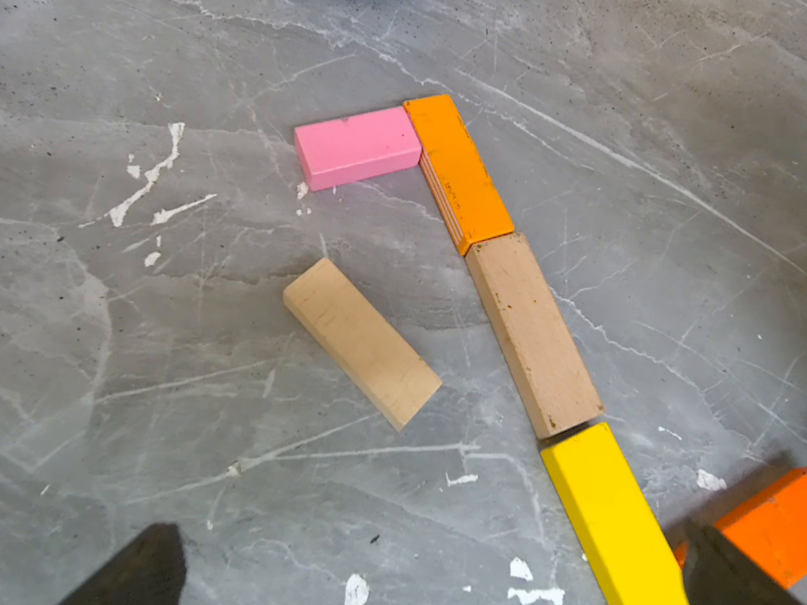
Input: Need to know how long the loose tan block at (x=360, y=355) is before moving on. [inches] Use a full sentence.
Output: The estimate for the length of the loose tan block at (x=360, y=355) is 2.9 in.
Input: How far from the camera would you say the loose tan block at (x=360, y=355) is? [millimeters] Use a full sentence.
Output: The camera is separated from the loose tan block at (x=360, y=355) by 216 mm.
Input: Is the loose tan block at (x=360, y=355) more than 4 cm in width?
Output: No.
